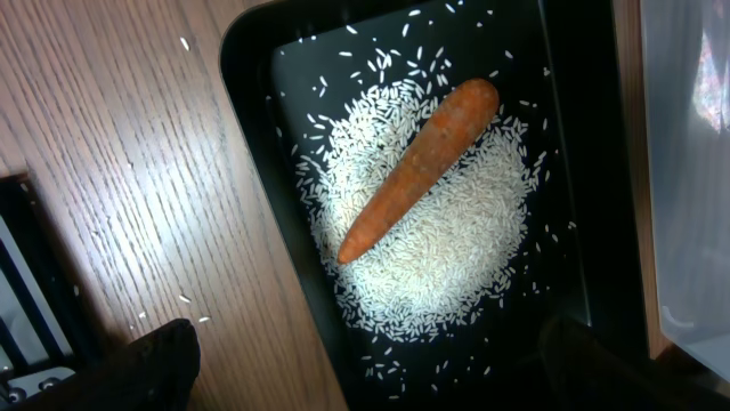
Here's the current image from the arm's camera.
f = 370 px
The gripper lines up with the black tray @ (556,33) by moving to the right.
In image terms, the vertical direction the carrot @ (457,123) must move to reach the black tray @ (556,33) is up.
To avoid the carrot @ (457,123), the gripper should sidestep left.
